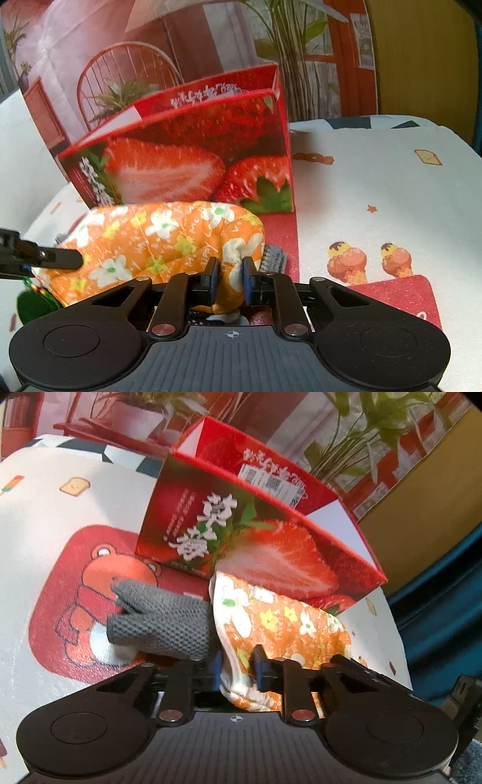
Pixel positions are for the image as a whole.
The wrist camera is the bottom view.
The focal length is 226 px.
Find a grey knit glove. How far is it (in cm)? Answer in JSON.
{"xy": [162, 624], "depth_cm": 15.1}
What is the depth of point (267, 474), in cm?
35.0
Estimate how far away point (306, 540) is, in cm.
20.7
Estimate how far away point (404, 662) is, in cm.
44.9
